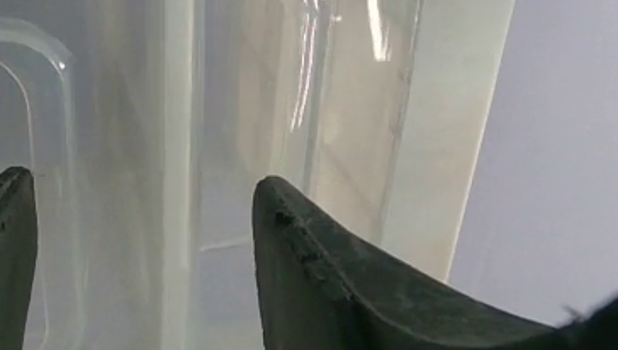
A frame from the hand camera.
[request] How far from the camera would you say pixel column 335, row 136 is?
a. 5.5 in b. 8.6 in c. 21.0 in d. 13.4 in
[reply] b
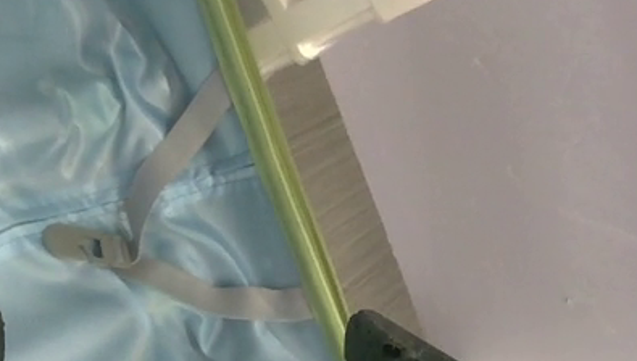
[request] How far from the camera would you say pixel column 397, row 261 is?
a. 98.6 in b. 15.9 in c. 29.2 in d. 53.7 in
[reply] c
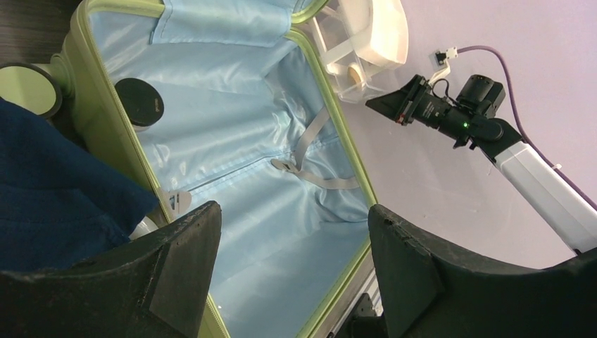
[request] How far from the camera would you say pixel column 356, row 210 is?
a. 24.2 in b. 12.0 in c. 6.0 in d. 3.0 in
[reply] a
